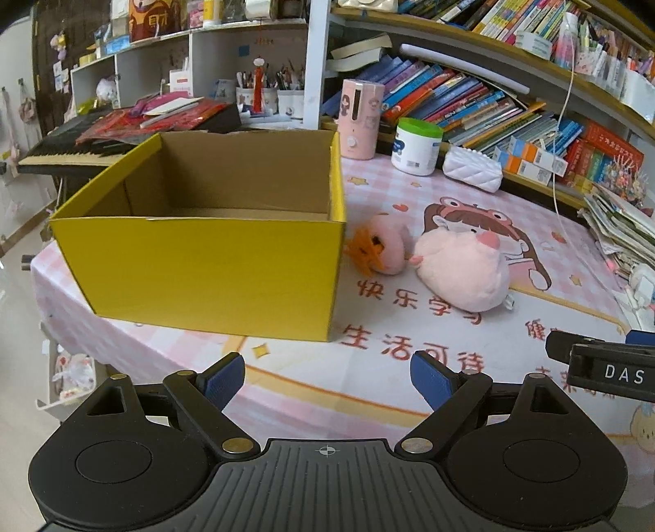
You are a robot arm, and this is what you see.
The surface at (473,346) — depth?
27.0 cm

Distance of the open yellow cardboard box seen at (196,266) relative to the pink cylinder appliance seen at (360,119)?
47.8 cm

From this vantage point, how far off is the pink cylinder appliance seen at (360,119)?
53.2 cm

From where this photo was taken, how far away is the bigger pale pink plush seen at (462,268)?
26.5 cm

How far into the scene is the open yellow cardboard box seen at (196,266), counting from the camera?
20.0 cm

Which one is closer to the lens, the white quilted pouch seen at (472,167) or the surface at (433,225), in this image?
the surface at (433,225)

